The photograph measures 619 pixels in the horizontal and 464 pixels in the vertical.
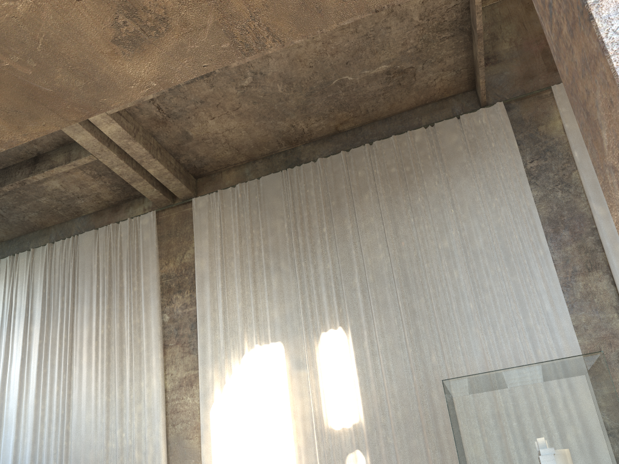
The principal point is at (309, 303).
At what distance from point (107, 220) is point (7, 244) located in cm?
354

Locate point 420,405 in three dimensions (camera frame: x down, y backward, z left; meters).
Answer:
(1.92, -10.09, -2.11)

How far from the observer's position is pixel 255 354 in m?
11.6

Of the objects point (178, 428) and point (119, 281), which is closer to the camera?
point (178, 428)

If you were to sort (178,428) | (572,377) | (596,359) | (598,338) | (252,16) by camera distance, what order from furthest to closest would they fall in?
(572,377)
(596,359)
(178,428)
(598,338)
(252,16)

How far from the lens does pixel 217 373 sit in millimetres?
11847

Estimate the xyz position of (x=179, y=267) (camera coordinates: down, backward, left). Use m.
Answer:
(-0.91, -13.25, 3.23)

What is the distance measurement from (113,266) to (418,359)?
821 cm

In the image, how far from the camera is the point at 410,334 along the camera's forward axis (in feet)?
34.7

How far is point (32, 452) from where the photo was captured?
42.0 feet

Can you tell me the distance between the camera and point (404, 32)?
10.3m

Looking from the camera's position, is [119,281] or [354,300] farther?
[119,281]

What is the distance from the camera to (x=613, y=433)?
144ft

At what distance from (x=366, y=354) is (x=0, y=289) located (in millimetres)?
10752

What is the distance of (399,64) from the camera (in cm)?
1107

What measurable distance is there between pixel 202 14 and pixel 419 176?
9.04 metres

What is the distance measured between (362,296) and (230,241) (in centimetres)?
369

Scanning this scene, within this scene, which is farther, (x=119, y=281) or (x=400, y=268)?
(x=119, y=281)

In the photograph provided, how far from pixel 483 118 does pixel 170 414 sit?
9.55m

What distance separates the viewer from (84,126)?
11.0 meters

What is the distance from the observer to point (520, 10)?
12239mm

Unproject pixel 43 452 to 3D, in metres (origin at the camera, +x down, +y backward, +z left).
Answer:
(3.56, -12.74, 6.37)

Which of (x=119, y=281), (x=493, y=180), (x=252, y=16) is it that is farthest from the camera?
(x=119, y=281)
